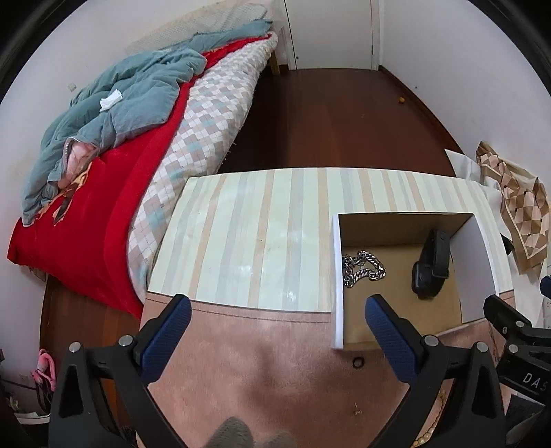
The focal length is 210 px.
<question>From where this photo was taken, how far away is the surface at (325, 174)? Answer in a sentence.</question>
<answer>Measured from the camera, the surface at (325, 174) is 30.9 cm away.</answer>
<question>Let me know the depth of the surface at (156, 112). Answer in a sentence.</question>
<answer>The surface at (156, 112) has a depth from the camera of 39.4 cm.</answer>
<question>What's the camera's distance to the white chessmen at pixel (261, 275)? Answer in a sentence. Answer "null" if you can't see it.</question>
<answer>null</answer>
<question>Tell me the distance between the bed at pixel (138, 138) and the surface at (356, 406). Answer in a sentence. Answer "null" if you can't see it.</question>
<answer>The bed at pixel (138, 138) and the surface at (356, 406) are 65.5 cm apart.</answer>
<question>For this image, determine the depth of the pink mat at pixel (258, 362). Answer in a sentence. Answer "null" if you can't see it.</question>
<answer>From the lens, the pink mat at pixel (258, 362) is about 20.0 cm away.</answer>
